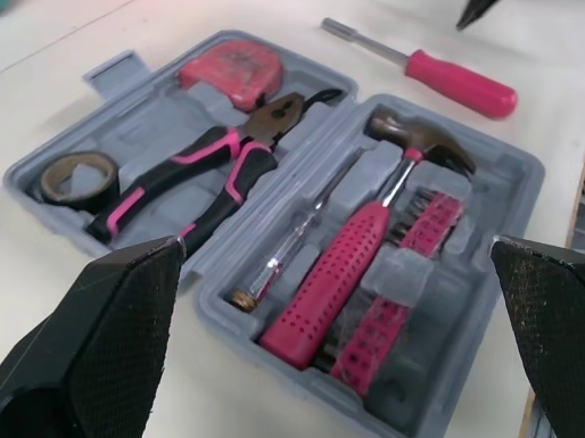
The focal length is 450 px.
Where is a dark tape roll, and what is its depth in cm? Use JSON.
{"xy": [59, 171], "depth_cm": 25.6}
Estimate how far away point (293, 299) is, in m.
0.216
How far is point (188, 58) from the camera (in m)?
0.323
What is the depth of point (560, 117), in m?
0.353
